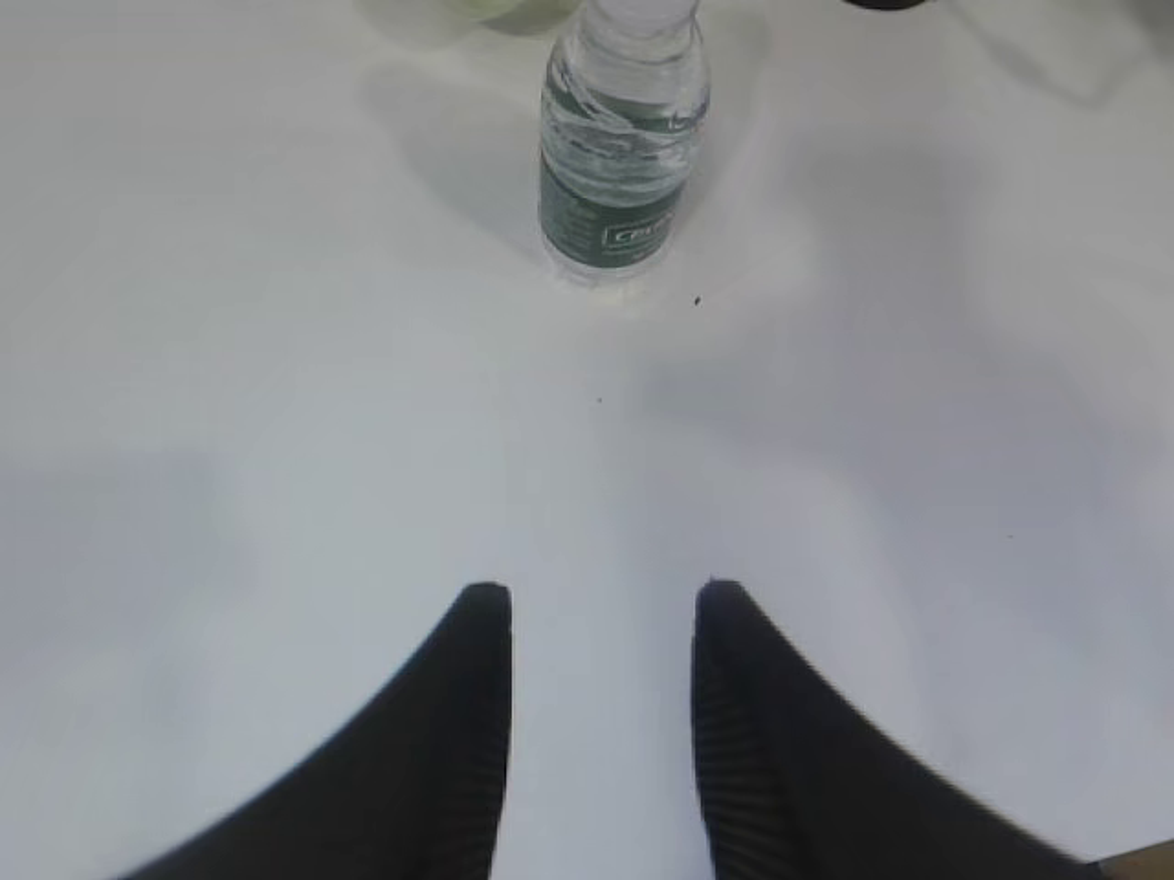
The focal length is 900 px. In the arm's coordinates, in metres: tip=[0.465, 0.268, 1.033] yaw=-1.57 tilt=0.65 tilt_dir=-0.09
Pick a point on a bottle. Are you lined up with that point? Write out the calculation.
Bottle: pixel (624, 149)
Going straight down, the gripper lands at: (547, 658)
Error right in the image ≈ 0.019 m
Error up in the image ≈ 0.169 m
Image right, in the arm's axes = (cos(yaw), sin(yaw)) = (cos(-1.57), sin(-1.57)) = (0.001, -1.000)
Image up, in the arm's axes = (-sin(yaw), cos(yaw)) = (1.000, 0.001)
Move = error right · image right + error up · image up = 0.019 · (0.001, -1.000) + 0.169 · (1.000, 0.001) = (0.169, -0.019) m
Target = tip + move = (0.465, 0.268) + (0.169, -0.019) = (0.634, 0.249) m
Distance to move = √(0.169² + (-0.019)²) = 0.170 m
Lined up (within 0.02 m)? 0.170 ≥ 0.02, so no
